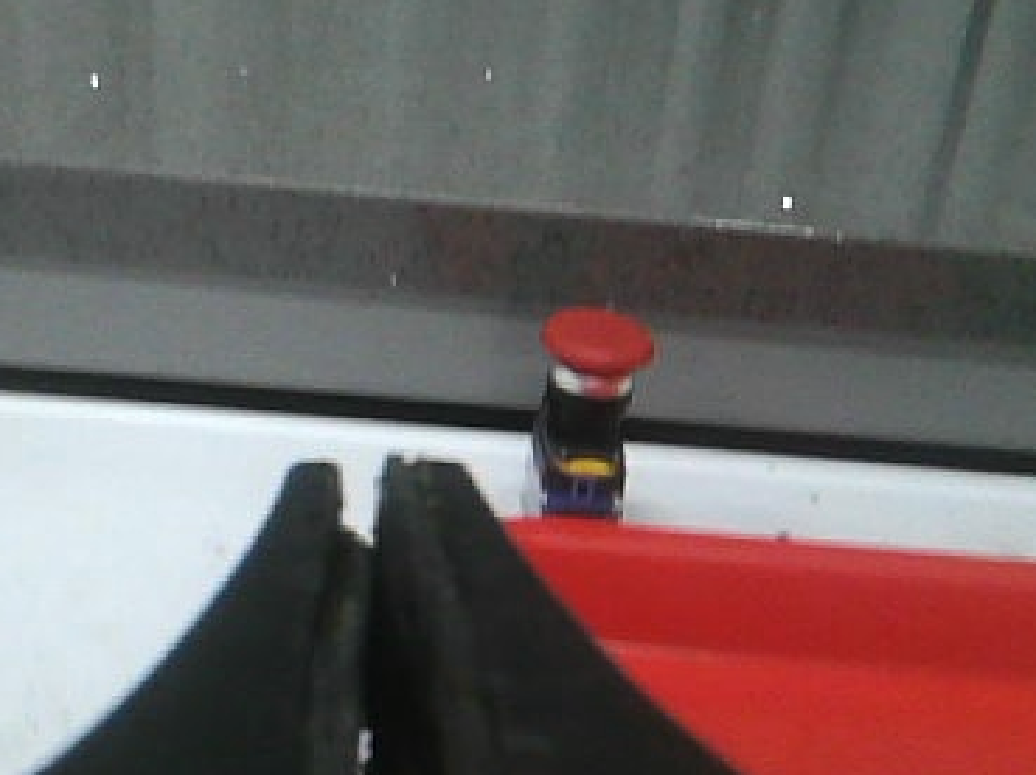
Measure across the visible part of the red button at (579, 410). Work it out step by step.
Actual size: about 3.0 cm
Edges: (539, 407), (625, 415)
Apparent size = sqrt((625 - 539)^2 + (415 - 407)^2) = 86 px
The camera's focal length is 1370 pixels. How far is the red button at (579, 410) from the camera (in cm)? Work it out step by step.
Distance from the camera = focal length * actual size / apparent size = 1370 * 3.0 / 86 = 47.8 cm
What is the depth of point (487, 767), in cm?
7.5
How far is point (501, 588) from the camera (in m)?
0.096
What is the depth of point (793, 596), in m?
0.434
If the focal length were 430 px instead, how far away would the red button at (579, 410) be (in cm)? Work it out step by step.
Distance from the camera = focal length * actual size / apparent size = 430 * 3.0 / 86 = 15.0 cm
